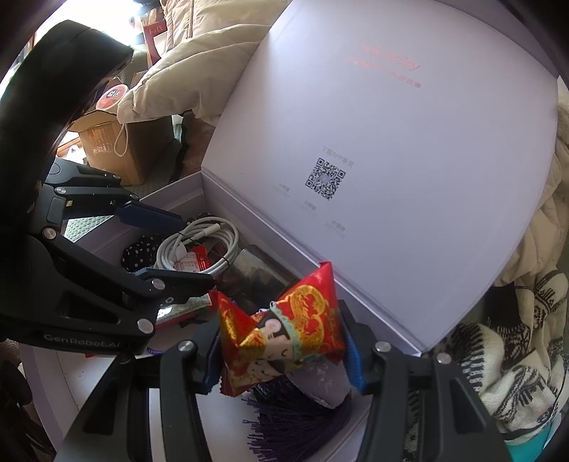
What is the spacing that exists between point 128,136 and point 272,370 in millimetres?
250

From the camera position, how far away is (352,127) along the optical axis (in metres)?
0.104

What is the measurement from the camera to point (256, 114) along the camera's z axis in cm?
13.8

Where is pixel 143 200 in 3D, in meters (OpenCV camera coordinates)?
(-0.116, -0.037, 0.152)

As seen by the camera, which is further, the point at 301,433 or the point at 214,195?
the point at 214,195

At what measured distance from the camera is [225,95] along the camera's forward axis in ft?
0.488

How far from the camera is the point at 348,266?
0.121 metres

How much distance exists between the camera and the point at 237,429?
0.348 ft

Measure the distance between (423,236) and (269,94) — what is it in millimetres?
136

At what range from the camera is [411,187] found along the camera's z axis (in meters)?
0.094

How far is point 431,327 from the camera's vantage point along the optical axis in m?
0.096

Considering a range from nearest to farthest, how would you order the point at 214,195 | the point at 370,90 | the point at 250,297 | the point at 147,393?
the point at 147,393
the point at 370,90
the point at 250,297
the point at 214,195

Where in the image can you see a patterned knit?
(515, 359)

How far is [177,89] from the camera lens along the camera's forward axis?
0.430 ft

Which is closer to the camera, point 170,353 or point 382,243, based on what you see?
point 170,353

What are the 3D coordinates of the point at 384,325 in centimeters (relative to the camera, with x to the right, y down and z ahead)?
(6.0, 4.7, 11.3)

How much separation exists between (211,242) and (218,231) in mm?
12

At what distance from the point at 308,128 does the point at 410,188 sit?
0.069 meters

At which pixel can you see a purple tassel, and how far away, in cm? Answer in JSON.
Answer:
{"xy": [295, 416], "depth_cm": 10.5}
